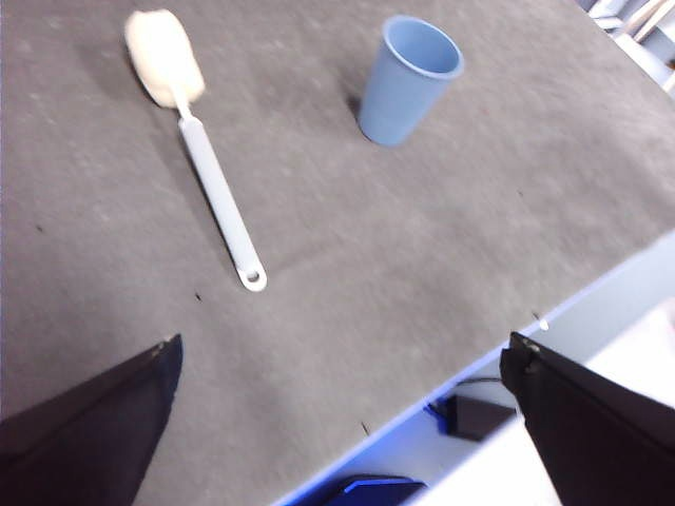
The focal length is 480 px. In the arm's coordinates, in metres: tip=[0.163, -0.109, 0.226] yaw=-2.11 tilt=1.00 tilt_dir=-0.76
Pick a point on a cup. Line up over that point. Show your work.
Cup: at (427, 50)
Spot straight below the gripper: (239, 485)
Offset right in the picture ≈ 0.132 m
Offset up in the picture ≈ 0.395 m
Picture right, in the arm's axes = (cos(yaw), sin(yaw)) = (cos(-2.11), sin(-2.11)) = (-0.513, -0.858)
Picture up, in the arm's axes = (-sin(yaw), cos(yaw)) = (0.858, -0.513)
Move = offset right × picture right + offset up × picture up = 0.132 × (-0.513, -0.858) + 0.395 × (0.858, -0.513) = (0.271, -0.316) m
Goal = tip + move = (0.163, -0.109) + (0.271, -0.316) = (0.434, -0.425) m
Length of the move = √(0.271² + (-0.316)²) = 0.416 m
Lined up before the move (within 0.02 m)? 0.416 ≥ 0.02, so no
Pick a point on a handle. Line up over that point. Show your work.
Handle: at (247, 263)
Spot straight below the gripper: (239, 485)
Offset right in the picture ≈ -0.014 m
Offset up in the picture ≈ 0.158 m
Picture right, in the arm's axes = (cos(yaw), sin(yaw)) = (cos(-2.11), sin(-2.11)) = (-0.513, -0.858)
Picture up, in the arm's axes = (-sin(yaw), cos(yaw)) = (0.858, -0.513)
Move = offset right × picture right + offset up × picture up = -0.014 × (-0.513, -0.858) + 0.158 × (0.858, -0.513) = (0.143, -0.069) m
Goal = tip + move = (0.163, -0.109) + (0.143, -0.069) = (0.306, -0.178) m
Length of the move = √(0.143² + (-0.069)²) = 0.159 m
Lined up before the move (within 0.02 m)? 0.159 ≥ 0.02, so no
